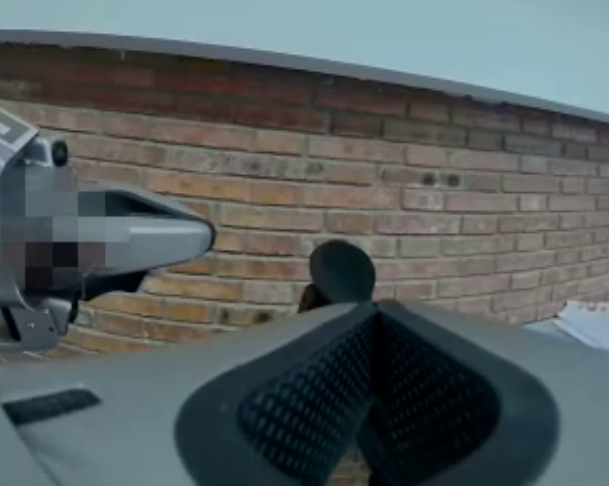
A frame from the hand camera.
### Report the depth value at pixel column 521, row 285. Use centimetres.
81.3 cm

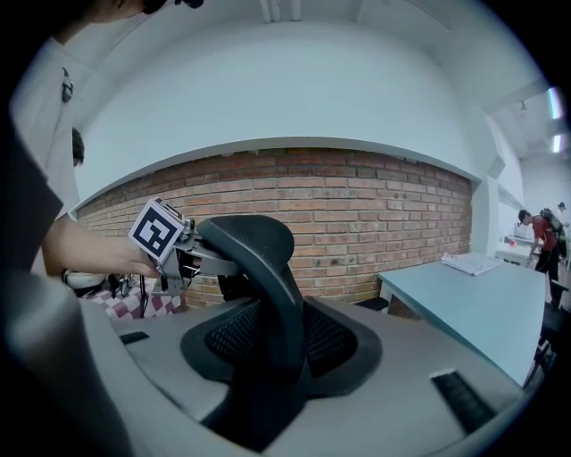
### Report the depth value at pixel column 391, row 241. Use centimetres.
63.9 cm

